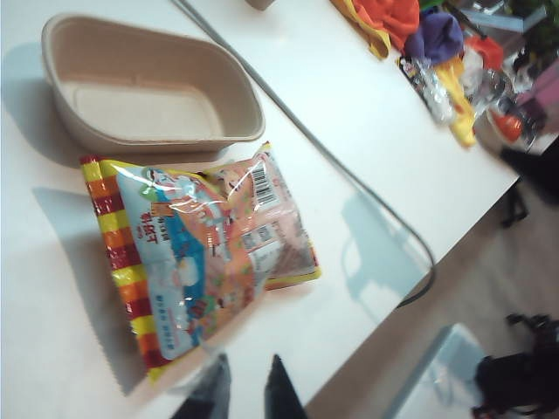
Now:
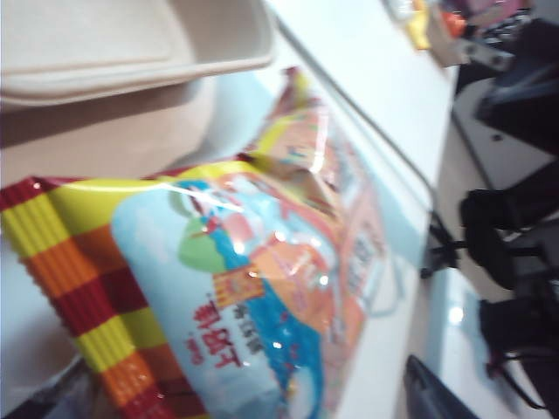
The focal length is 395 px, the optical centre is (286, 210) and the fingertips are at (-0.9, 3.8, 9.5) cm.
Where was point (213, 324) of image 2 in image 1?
[148, 222]
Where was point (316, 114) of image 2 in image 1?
[253, 160]
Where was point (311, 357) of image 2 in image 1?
[196, 254]
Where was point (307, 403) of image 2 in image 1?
[192, 277]
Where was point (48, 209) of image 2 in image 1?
[97, 166]
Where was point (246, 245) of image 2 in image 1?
[170, 195]
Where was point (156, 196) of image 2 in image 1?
[137, 170]
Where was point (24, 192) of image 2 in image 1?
[91, 159]
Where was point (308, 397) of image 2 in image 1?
[193, 275]
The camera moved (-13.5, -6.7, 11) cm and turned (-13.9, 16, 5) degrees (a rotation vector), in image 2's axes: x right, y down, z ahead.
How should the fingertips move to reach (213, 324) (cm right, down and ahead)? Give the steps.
Same point in image 1: (148, 222)
Lens distortion: small
Corrected for the turn = (148, 222) rotated by (13.9, -16, -5) degrees = (-1, 138)
Shift in x = -1 - 213 = -214 px
Pixels from centre = -1 - 286 = -287 px
Depth = (focal length · move right - pixels from centre · move ahead) / shift = (395 · (-13.5) - (-287) · 11) / (-214) = (-5332.5 - (-3157)) / (-214) = -2175.5 / (-214) = 10.2 cm
Right of the camera = (x - centre x) · depth / focal length = (213 - 286) · 10.2 / 395 = -1.9 cm
Down from the camera = (y - centre y) · depth / focal length = (324 - 210) · 10.2 / 395 = 2.9 cm
Offset = (right, down, depth) - fingertips = (-1.9, 2.9, 10.2) - (-0.9, 3.8, 9.5) = (-1.0, -0.9, 0.7) cm
Would closing now pinch that exact spot? maybe
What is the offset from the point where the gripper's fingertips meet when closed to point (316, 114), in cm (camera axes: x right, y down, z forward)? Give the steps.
Same point in image 1: (253, 160)
Lens distortion: small
Corrected for the turn = (253, 160) rotated by (13.9, -16, -5) degrees = (120, 58)
Shift in x = 120 - 316 = -196 px
Pixels from centre = 120 - 286 = -166 px
Depth = (focal length · move right - pixels from centre · move ahead) / shift = (395 · (-13.5) - (-166) · 11) / (-196) = (-5332.5 - (-1826)) / (-196) = -3506.5 / (-196) = 17.9 cm
Right of the camera = (x - centre x) · depth / focal length = (316 - 286) · 17.9 / 395 = 1.4 cm
Down from the camera = (y - centre y) · depth / focal length = (114 - 210) · 17.9 / 395 = -4.4 cm
Offset = (right, down, depth) - fingertips = (1.4, -4.4, 17.9) - (-0.9, 3.8, 9.5) = (2.3, -8.2, 8.4) cm
Would closing now pinch that exact spot? no
